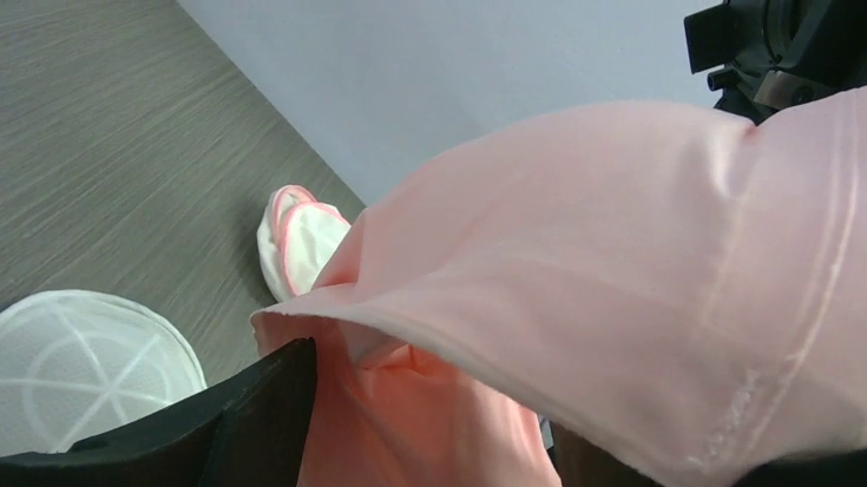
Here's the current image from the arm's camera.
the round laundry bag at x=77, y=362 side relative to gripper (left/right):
left
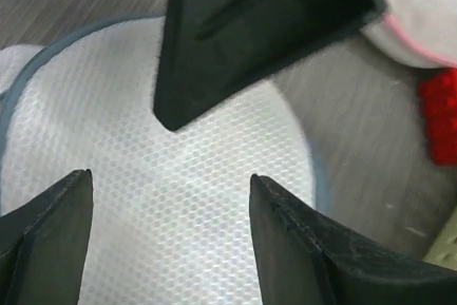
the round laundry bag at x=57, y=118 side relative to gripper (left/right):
left
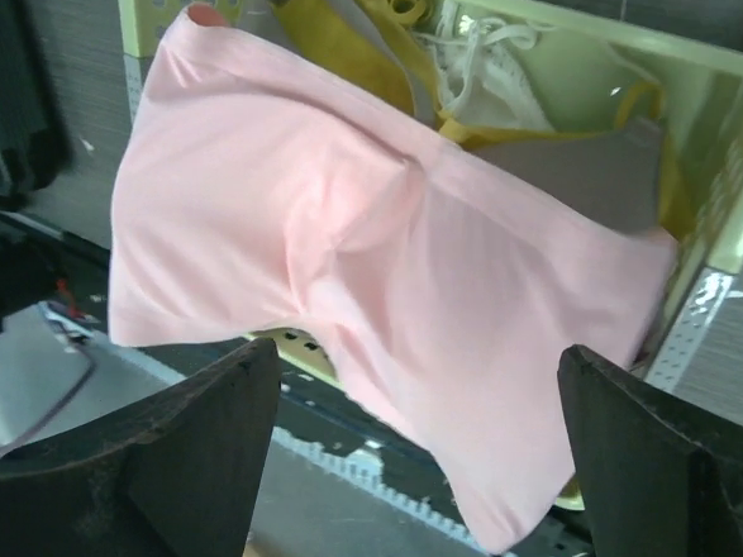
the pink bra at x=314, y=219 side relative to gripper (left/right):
left
